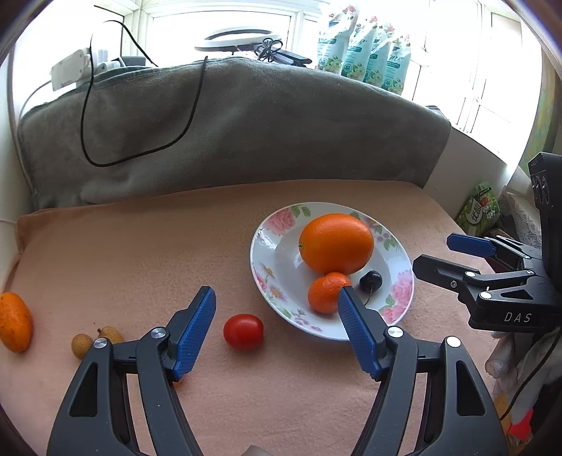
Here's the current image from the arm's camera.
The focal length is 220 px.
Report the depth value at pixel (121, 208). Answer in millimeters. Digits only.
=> 259
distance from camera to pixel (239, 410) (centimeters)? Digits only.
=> 12.2
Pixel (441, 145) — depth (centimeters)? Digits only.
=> 34.4
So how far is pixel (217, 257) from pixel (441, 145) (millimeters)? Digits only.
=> 494
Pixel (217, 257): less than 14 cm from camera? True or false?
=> false
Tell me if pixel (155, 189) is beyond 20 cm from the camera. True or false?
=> true
